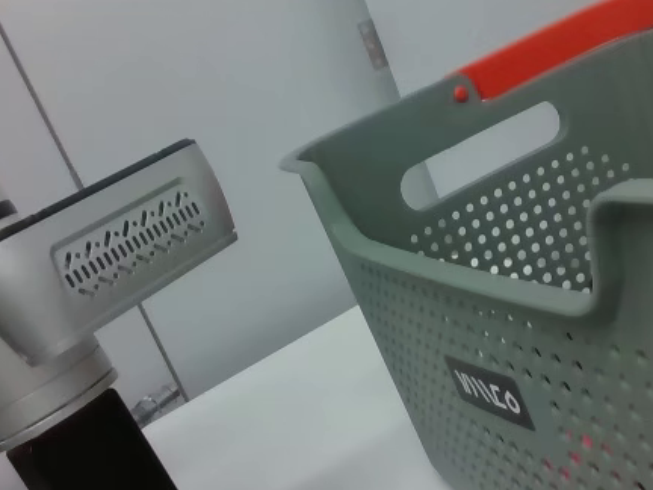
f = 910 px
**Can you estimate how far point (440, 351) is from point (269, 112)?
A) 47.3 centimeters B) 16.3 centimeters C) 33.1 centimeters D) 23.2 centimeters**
A) 47.3 centimeters

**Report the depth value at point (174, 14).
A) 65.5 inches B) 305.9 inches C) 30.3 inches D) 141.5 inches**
C) 30.3 inches

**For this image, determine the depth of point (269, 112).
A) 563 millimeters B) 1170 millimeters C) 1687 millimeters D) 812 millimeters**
D) 812 millimeters

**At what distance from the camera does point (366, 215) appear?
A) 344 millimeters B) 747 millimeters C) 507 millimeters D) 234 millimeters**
C) 507 millimeters

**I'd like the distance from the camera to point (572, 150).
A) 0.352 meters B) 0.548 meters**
B) 0.548 meters

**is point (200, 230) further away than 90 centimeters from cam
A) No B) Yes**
A) No

